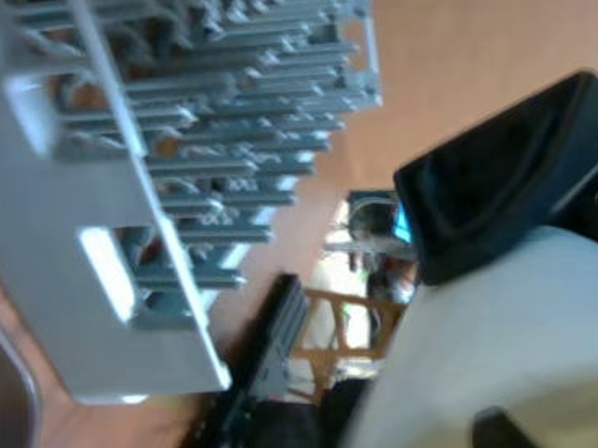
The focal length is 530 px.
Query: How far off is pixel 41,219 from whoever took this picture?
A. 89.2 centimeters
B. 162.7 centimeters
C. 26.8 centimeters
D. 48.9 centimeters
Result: C.
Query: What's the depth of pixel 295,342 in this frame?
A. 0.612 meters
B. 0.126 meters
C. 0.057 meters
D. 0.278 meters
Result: A.
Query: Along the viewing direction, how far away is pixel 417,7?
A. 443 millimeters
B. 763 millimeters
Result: B.
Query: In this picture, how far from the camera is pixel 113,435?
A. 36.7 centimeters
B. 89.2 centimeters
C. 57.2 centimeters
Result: A.
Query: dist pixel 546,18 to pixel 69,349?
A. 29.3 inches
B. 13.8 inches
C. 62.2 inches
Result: A.
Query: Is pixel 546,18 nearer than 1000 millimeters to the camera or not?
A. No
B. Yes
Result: B.
